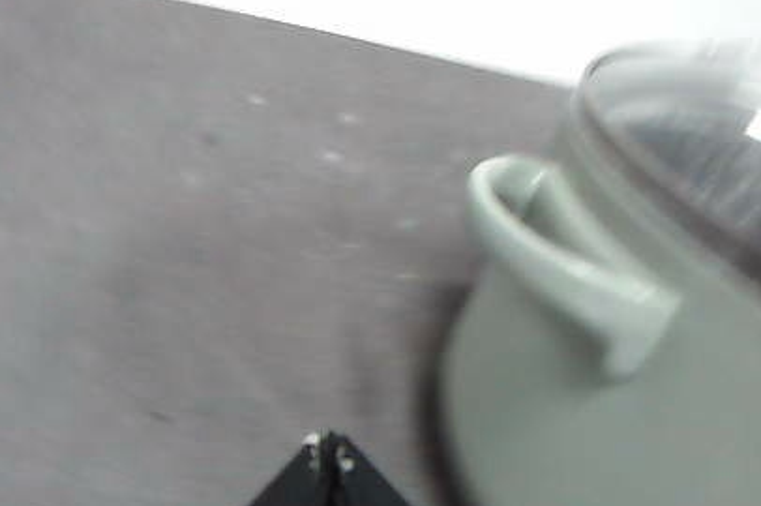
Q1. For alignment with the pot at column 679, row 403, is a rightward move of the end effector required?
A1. Yes

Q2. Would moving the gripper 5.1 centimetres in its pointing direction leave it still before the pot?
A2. Yes

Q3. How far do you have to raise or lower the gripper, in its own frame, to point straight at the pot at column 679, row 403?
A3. Down by 2.8 centimetres

